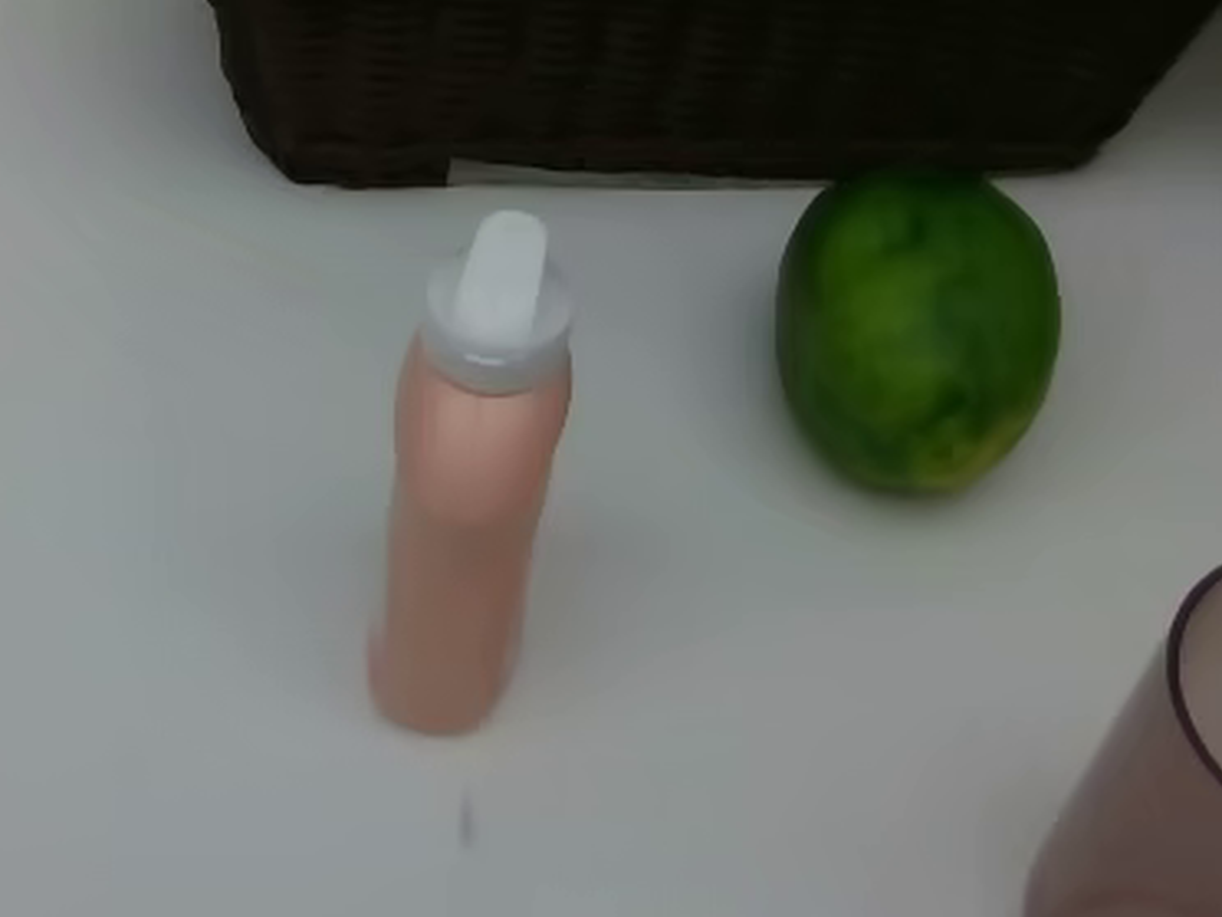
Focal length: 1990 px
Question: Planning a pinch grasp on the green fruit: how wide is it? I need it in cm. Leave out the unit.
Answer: 6.2

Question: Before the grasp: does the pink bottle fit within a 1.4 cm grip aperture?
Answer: no

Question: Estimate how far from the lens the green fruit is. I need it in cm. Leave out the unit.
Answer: 44.2

